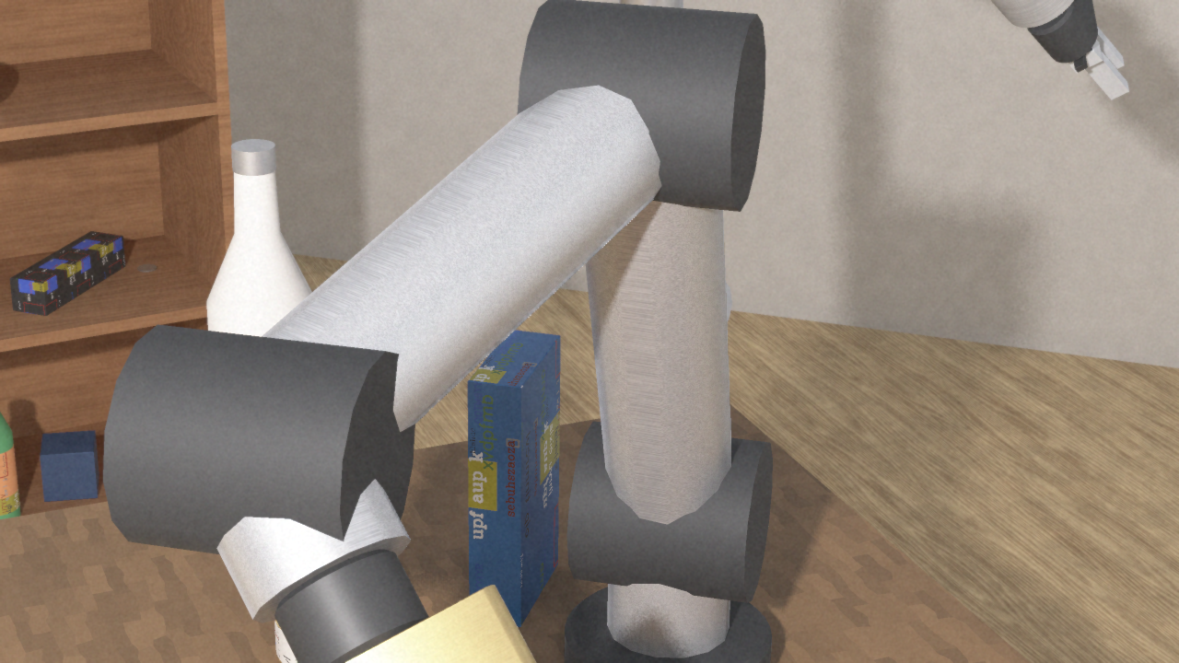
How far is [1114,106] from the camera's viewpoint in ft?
11.322

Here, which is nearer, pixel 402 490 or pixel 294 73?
pixel 402 490

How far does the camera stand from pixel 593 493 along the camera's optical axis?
1278 millimetres

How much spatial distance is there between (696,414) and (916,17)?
2410 mm

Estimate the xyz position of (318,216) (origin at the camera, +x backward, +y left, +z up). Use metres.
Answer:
(-3.988, 0.526, 0.222)

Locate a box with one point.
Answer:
(515,469)

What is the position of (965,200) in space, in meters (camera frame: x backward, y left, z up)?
(-3.588, -0.656, 0.229)

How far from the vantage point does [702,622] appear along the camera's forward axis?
1.311 metres

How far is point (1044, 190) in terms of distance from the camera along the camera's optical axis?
3539 millimetres

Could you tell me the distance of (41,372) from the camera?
264.6 cm

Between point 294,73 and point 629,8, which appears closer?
point 629,8

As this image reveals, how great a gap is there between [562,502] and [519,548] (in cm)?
19.9

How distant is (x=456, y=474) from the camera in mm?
1627

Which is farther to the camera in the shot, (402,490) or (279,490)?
(402,490)

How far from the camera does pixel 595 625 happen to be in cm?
135.0

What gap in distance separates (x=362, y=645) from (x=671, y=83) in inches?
12.98

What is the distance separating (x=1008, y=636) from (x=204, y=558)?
4.997 feet

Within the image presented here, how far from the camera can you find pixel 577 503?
127.9cm
